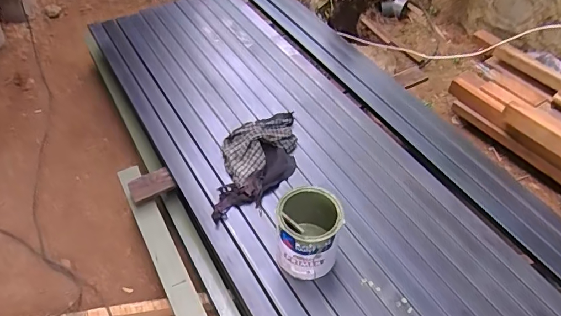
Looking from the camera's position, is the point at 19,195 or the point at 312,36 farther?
the point at 312,36

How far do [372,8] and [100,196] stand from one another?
192.3 cm

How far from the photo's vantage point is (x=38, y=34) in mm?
2438

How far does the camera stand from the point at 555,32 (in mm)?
2019

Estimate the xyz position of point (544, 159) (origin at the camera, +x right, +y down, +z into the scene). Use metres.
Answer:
(0.993, 0.005, 1.667)

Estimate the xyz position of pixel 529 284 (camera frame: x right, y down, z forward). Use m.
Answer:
(0.674, 0.342, 1.198)

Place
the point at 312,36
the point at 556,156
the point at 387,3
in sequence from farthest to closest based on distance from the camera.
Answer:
the point at 387,3, the point at 312,36, the point at 556,156

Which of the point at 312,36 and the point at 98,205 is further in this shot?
the point at 312,36

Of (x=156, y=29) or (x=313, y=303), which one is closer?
(x=313, y=303)

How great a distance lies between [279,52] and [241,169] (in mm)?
736

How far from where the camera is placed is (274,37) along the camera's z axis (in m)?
2.005

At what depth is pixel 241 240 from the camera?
1.266m

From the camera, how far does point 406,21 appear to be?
8.474 ft

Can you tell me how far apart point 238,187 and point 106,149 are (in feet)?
2.451

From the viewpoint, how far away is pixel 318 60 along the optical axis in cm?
226.4

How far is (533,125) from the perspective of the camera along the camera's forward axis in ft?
5.446

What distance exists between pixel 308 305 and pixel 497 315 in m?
0.489

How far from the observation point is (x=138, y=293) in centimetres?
142.5

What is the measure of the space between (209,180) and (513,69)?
1501mm

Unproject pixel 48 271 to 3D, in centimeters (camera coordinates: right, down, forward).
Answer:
(-79.3, 38.8, 149.6)

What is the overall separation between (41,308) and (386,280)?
1091 mm

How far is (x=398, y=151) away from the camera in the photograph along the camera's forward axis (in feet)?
4.951

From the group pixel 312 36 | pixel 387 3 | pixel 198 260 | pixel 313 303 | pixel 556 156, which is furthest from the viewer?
pixel 387 3
